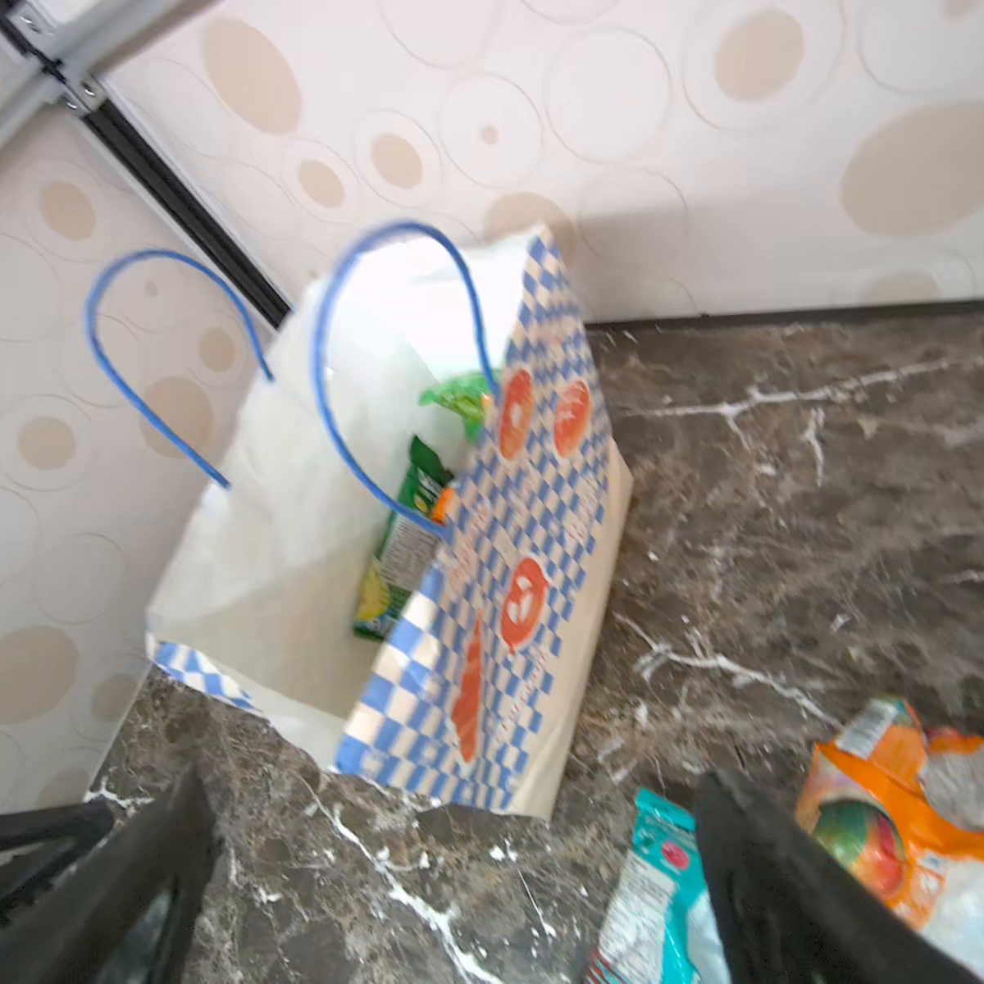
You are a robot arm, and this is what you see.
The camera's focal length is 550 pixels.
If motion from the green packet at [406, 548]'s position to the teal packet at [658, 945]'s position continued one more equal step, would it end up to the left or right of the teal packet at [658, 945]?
right
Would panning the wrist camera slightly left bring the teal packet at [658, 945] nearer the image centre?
no
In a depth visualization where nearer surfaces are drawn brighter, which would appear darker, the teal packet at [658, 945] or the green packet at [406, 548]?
the green packet
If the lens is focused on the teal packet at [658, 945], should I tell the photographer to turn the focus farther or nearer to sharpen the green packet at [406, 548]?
farther
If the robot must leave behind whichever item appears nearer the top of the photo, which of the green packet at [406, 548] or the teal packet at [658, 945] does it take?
the teal packet
